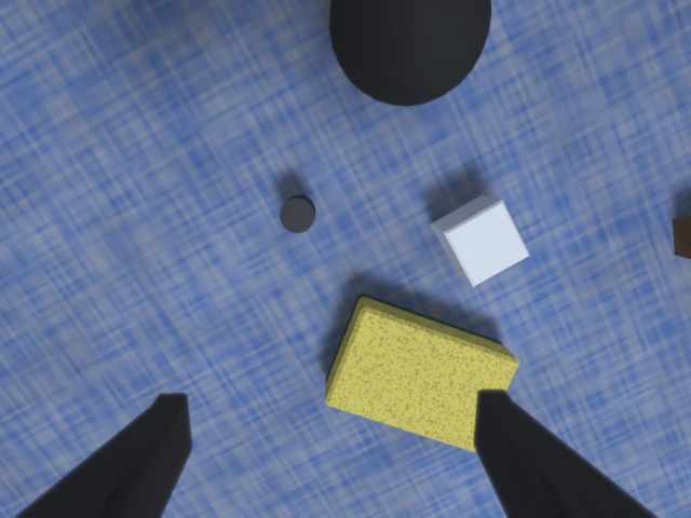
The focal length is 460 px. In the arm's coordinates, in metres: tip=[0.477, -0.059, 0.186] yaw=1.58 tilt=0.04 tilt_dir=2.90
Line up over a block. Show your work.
Block: pixel (481, 239)
Where the gripper would land: (330, 264)
Offset right in the picture ≈ 0.072 m
Offset up in the picture ≈ 0.019 m
Picture right, in the arm's axes = (cos(yaw), sin(yaw)) = (cos(1.58), sin(1.58)) = (-0.009, 1.000)
Picture up, in the arm's axes = (-sin(yaw), cos(yaw)) = (-1.000, -0.009)
Move = offset right × picture right + offset up × picture up = 0.072 × (-0.009, 1.000) + 0.019 × (-1.000, -0.009) = (-0.020, 0.072) m
Target = tip + move = (0.477, -0.059) + (-0.020, 0.072) = (0.457, 0.013) m
Length of the move = √((-0.020)² + 0.072²) = 0.075 m
Lined up before the move (within 0.02 m)? 0.075 ≥ 0.02, so no
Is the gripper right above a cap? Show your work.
Cap: pixel (297, 214)
Where the gripper would land: (330, 264)
Offset right in the picture ≈ -0.016 m
Offset up in the picture ≈ 0.030 m
Picture right, in the arm's axes = (cos(yaw), sin(yaw)) = (cos(1.58), sin(1.58)) = (-0.009, 1.000)
Picture up, in the arm's axes = (-sin(yaw), cos(yaw)) = (-1.000, -0.009)
Move = offset right × picture right + offset up × picture up = -0.016 × (-0.009, 1.000) + 0.030 × (-1.000, -0.009) = (-0.030, -0.016) m
Target = tip + move = (0.477, -0.059) + (-0.030, -0.016) = (0.447, -0.075) m
Length of the move = √((-0.030)² + (-0.016)²) = 0.034 m
Lined up (within 0.02 m)? 0.034 ≥ 0.02, so no
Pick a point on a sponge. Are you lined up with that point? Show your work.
Sponge: pixel (415, 371)
Where the gripper would land: (330, 264)
Offset right in the picture ≈ 0.044 m
Offset up in the picture ≈ -0.051 m
Picture right, in the arm's axes = (cos(yaw), sin(yaw)) = (cos(1.58), sin(1.58)) = (-0.009, 1.000)
Picture up, in the arm's axes = (-sin(yaw), cos(yaw)) = (-1.000, -0.009)
Move = offset right × picture right + offset up × picture up = 0.044 × (-0.009, 1.000) + (-0.051) × (-1.000, -0.009) = (0.051, 0.044) m
Target = tip + move = (0.477, -0.059) + (0.051, 0.044) = (0.528, -0.015) m
Length of the move = √(0.051² + 0.044²) = 0.067 m
Lined up (within 0.02 m)? 0.067 ≥ 0.02, so no
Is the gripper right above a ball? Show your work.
Ball: pixel (408, 45)
Where the gripper would land: (330, 264)
Offset right in the picture ≈ 0.029 m
Offset up in the picture ≈ 0.098 m
Picture right, in the arm's axes = (cos(yaw), sin(yaw)) = (cos(1.58), sin(1.58)) = (-0.009, 1.000)
Picture up, in the arm's axes = (-sin(yaw), cos(yaw)) = (-1.000, -0.009)
Move = offset right × picture right + offset up × picture up = 0.029 × (-0.009, 1.000) + 0.098 × (-1.000, -0.009) = (-0.098, 0.028) m
Target = tip + move = (0.477, -0.059) + (-0.098, 0.028) = (0.379, -0.031) m
Length of the move = √((-0.098)² + 0.028²) = 0.102 m
Lined up (within 0.02 m)? 0.102 ≥ 0.02, so no
